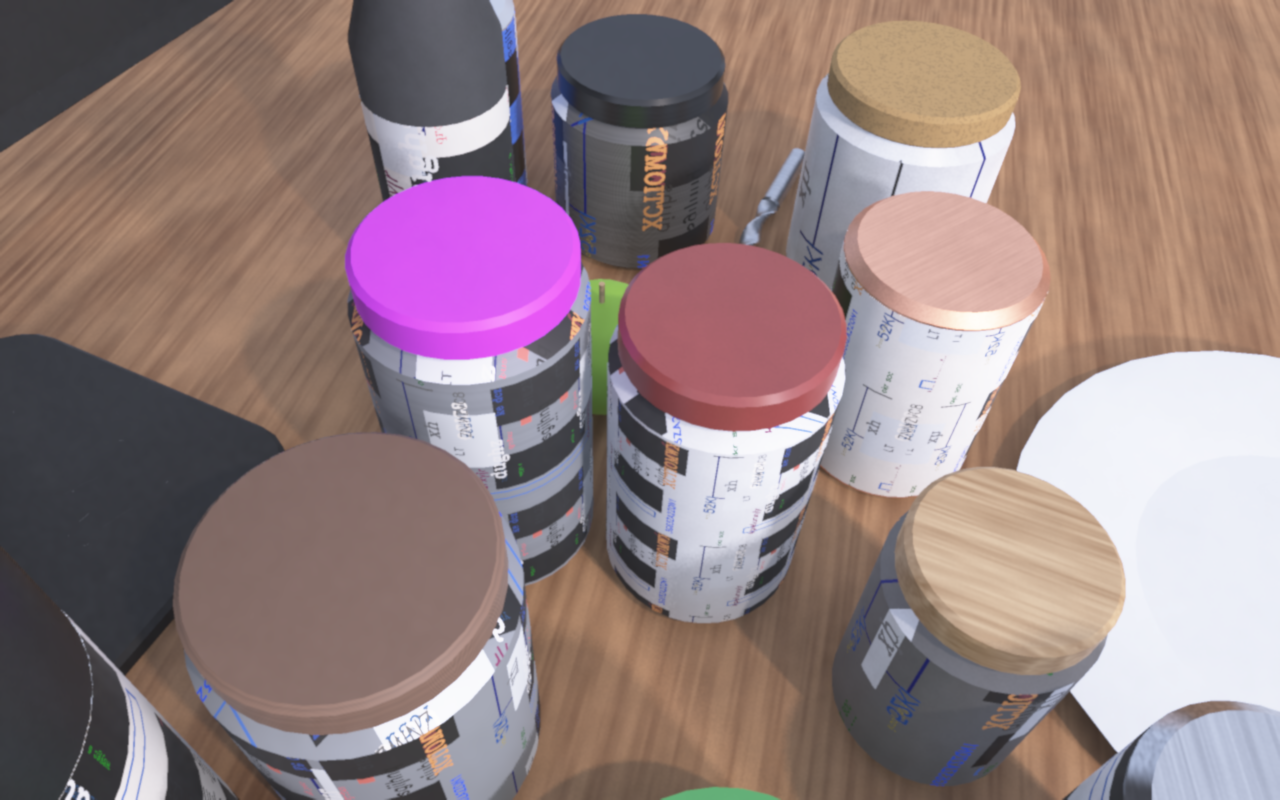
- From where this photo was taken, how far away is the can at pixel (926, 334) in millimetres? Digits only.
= 323
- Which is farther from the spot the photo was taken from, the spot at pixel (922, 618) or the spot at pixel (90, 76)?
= spot at pixel (90, 76)
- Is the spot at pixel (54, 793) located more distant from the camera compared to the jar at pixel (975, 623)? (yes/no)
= No.
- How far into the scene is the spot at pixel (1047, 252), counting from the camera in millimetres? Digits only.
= 507
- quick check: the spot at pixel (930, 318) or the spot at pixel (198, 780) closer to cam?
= spot at pixel (198, 780)
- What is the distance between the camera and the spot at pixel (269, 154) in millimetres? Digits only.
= 541
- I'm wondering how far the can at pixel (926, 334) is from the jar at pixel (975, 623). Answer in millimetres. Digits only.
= 110
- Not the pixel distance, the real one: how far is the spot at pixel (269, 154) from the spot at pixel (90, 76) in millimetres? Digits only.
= 209
